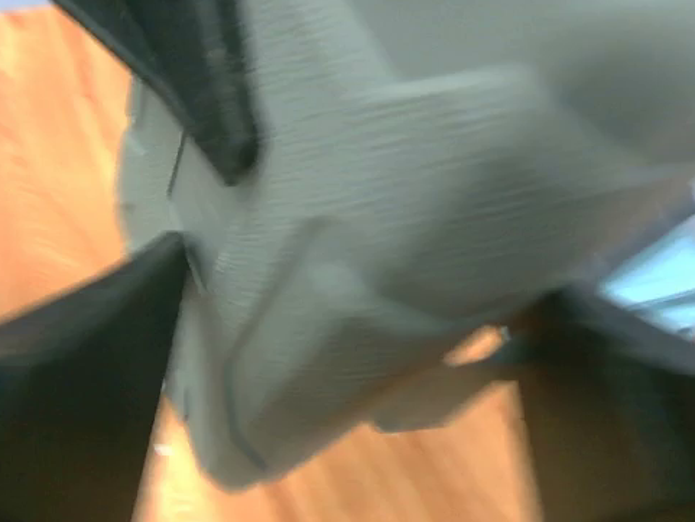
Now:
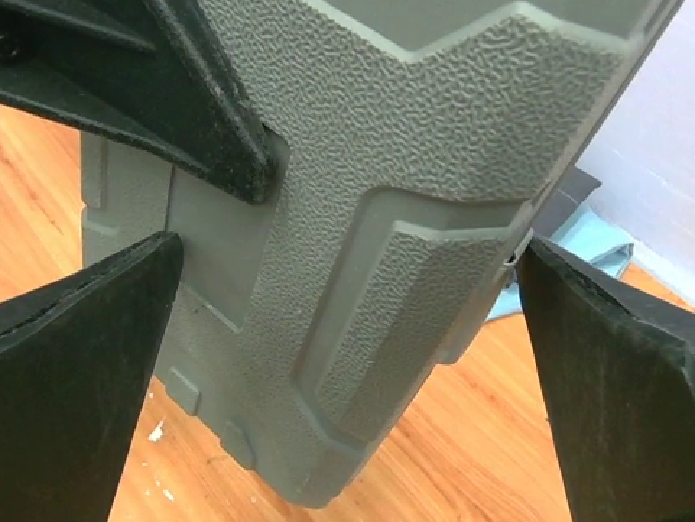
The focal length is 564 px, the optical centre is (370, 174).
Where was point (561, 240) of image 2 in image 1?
[639, 268]
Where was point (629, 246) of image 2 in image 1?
out of view
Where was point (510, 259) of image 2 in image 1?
moved
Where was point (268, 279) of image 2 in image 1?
moved
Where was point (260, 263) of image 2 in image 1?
moved
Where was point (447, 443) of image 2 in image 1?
[456, 464]
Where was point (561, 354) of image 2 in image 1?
on the gripper
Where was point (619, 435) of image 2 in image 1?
on the gripper
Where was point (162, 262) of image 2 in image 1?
on the gripper
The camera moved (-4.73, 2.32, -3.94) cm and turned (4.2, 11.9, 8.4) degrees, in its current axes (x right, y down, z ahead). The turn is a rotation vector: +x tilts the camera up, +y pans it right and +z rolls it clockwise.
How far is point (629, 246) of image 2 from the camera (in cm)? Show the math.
Same point in image 1: out of view, so can't triangulate
Depth ≈ 59.7 cm
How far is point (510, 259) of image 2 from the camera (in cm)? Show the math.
Same point in image 1: it moved, so can't triangulate
Depth ≈ 12.5 cm
